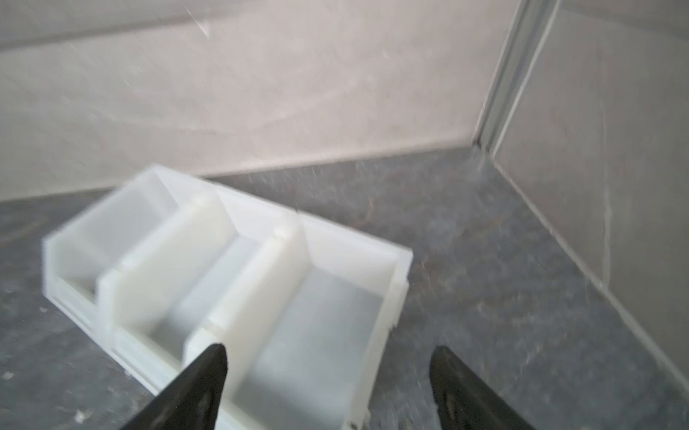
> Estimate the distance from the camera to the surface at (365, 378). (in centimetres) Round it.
About 16 cm
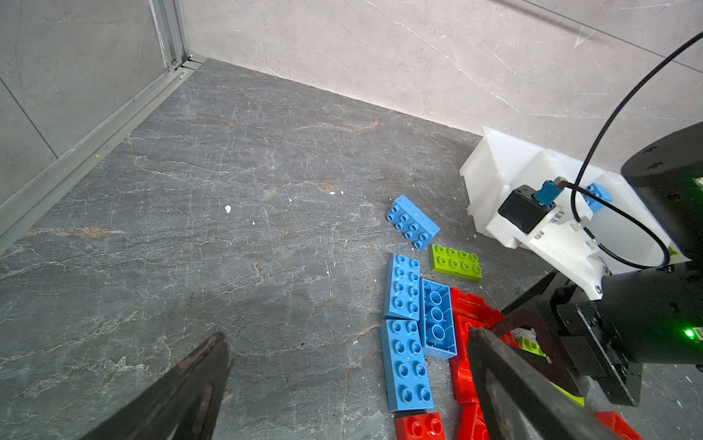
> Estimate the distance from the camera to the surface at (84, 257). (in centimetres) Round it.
About 22 cm
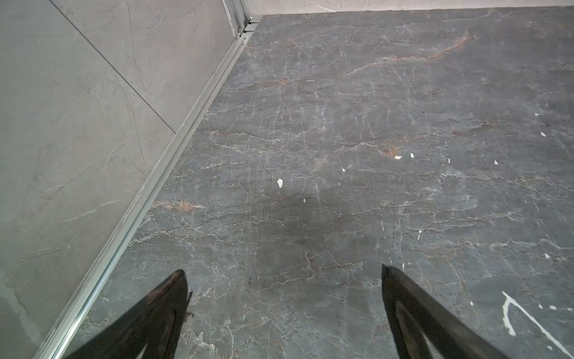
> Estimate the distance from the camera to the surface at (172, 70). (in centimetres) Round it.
About 34 cm
